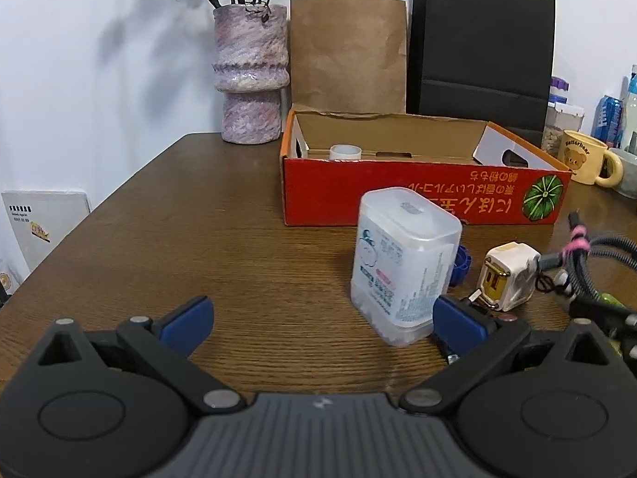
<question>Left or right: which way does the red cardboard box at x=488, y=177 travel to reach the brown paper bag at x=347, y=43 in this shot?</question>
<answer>left</answer>
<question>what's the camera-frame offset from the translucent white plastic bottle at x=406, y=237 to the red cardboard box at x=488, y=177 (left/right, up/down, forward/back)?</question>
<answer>right 12.2 cm; up 4.9 cm; forward 14.1 cm</answer>
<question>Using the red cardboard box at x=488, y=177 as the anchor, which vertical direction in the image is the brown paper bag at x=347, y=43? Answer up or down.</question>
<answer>up</answer>
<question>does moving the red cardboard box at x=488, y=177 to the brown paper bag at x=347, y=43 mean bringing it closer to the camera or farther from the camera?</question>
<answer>farther</answer>
